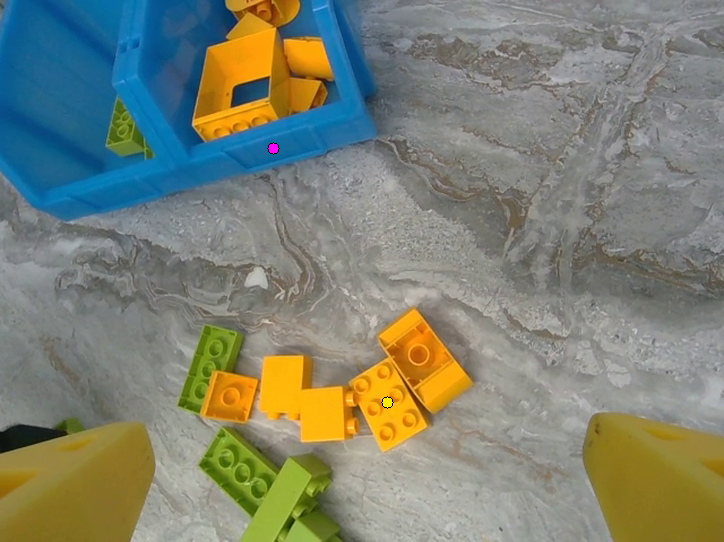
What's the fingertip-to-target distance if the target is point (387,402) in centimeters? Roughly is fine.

18 cm.

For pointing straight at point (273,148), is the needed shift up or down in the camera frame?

Up.

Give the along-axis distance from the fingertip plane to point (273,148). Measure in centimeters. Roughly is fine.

27 cm.

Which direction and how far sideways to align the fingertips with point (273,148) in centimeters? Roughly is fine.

Left: 7 cm.

